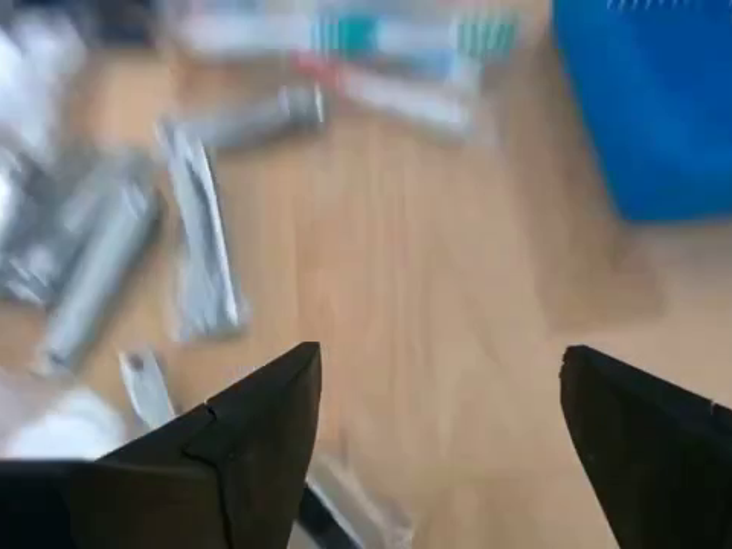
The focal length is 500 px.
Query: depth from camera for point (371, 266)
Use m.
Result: approx. 0.194 metres
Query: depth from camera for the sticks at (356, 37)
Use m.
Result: approx. 0.228 metres
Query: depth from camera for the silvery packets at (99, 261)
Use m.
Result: approx. 0.201 metres
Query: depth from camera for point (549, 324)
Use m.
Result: approx. 0.179 metres
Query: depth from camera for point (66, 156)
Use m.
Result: approx. 0.227 metres
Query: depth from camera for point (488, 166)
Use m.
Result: approx. 0.208 metres
